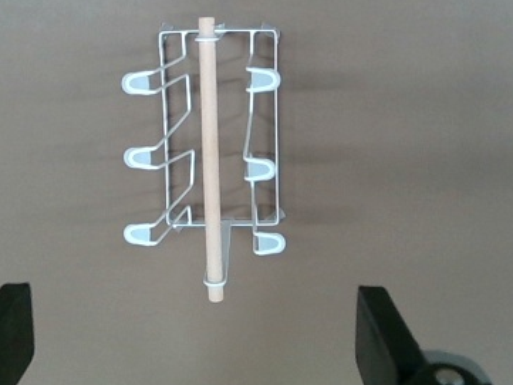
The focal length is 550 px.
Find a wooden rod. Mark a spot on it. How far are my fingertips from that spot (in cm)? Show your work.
Where the fingertips would meet: at (194, 319), depth ≈ 16.4 cm
Wooden rod: at (206, 23), depth ≈ 45.0 cm
Forward = object depth − fingertip depth = 45.0 − 16.4 = 28.6 cm
Right of the fingertips ≈ -0.8 cm
Down from the fingertips ≈ -13.4 cm
Total distance = √(forward² + right² + down²) = √(28.6² + (-0.8)² + (-13.4)²) = 31.6 cm
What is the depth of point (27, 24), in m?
0.637
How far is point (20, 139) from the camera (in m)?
0.659
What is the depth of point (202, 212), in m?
0.663
